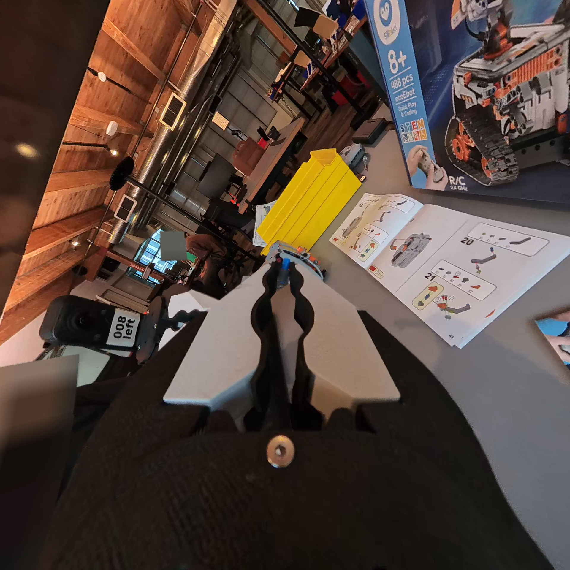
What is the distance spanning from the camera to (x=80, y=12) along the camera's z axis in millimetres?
1947

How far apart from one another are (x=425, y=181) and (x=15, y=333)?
285.47 inches

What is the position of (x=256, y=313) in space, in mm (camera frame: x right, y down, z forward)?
(-12, 12, 96)

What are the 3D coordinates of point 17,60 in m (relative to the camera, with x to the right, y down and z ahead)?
(-2.211, -1.859, 1.980)

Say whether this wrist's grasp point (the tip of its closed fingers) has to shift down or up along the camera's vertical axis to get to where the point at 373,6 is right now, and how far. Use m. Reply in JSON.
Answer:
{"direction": "up", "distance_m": 0.283}

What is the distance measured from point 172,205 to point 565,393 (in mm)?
3127

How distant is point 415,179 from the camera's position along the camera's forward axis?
34.3cm

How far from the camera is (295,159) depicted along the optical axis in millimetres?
3915

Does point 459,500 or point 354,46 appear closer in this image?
point 459,500

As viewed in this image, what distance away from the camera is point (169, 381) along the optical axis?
0.07 metres

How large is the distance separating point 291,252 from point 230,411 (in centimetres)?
38.6

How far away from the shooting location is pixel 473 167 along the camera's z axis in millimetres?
248

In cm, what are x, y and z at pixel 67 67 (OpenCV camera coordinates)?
(-189.0, -189.0, 208.1)

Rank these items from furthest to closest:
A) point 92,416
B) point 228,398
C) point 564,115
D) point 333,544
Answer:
point 92,416 → point 564,115 → point 228,398 → point 333,544

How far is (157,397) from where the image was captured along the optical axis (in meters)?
0.07

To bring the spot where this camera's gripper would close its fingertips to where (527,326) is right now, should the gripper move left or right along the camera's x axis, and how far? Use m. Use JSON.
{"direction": "right", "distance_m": 0.196}

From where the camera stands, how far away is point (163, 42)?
494.6 centimetres

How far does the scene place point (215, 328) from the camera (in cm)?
8.7

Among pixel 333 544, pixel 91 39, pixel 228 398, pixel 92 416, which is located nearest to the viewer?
pixel 333 544

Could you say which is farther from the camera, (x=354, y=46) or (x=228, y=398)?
(x=354, y=46)

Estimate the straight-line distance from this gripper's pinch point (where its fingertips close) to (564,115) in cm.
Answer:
21.8

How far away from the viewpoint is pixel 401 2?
0.735 feet

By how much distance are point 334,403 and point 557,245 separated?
0.26 meters

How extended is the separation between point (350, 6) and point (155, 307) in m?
4.23

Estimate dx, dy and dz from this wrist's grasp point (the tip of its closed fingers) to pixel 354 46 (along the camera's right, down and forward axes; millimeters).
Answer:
(162, -534, 397)

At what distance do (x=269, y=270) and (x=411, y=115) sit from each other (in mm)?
300
